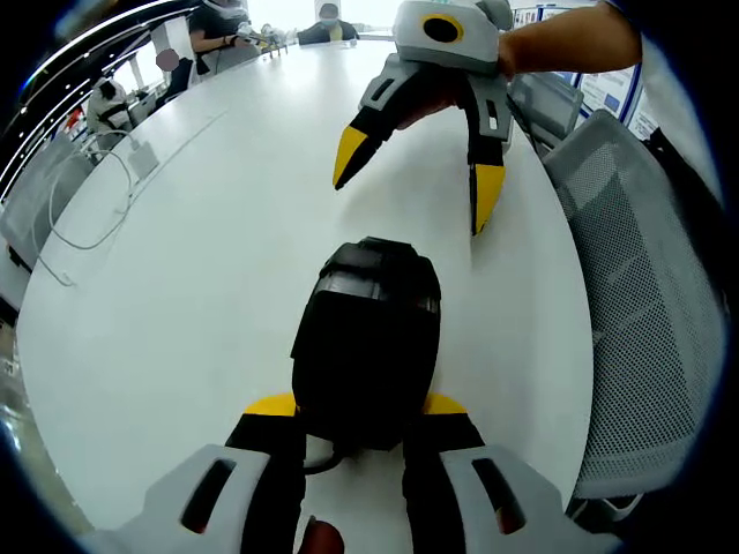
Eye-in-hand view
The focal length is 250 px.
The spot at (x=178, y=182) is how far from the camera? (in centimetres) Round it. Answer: 24 centimetres.
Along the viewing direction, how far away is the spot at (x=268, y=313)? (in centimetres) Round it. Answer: 16 centimetres.
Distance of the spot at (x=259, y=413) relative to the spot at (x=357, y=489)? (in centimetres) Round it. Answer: 8 centimetres.
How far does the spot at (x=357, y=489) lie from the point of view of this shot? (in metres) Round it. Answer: 0.10 metres.
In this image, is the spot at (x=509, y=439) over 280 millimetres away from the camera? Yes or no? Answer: No.
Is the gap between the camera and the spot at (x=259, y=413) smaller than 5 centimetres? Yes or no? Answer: No.
